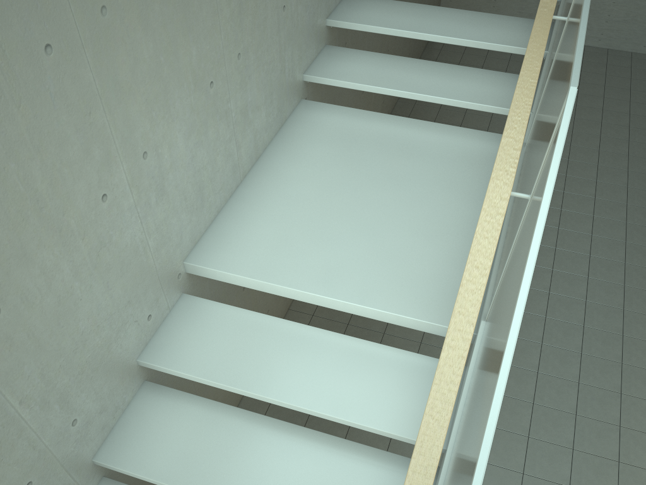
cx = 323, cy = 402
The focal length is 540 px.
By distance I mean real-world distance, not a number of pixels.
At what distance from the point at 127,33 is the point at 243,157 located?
3.88ft

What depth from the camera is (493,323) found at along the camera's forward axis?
2010 mm

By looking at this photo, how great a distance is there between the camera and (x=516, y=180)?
305cm

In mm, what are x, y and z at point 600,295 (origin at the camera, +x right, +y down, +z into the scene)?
(2519, -977, 4858)

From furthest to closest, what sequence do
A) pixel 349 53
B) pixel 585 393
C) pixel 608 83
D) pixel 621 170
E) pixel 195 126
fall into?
pixel 608 83 → pixel 621 170 → pixel 585 393 → pixel 349 53 → pixel 195 126

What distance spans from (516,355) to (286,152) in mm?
2440

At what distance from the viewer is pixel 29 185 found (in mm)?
1698

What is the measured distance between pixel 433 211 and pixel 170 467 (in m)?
1.97

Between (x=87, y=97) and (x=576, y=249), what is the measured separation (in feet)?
15.5

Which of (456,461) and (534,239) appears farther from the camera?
(456,461)

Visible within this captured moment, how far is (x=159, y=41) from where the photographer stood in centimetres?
211

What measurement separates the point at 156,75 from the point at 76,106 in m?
0.51

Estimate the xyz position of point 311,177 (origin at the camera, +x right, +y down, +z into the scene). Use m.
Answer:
(-0.07, -1.34, 3.18)

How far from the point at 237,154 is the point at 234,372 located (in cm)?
134

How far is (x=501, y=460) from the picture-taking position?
3889 mm

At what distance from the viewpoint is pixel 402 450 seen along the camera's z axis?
3935mm

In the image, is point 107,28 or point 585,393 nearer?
point 107,28

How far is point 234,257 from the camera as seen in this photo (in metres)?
2.78

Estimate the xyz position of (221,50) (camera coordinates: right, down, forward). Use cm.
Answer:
(-49, -168, 256)

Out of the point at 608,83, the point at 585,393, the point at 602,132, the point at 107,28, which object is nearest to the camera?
the point at 107,28

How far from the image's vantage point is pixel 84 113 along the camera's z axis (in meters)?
1.84

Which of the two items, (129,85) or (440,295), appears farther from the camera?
(440,295)

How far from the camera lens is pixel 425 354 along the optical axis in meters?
4.46
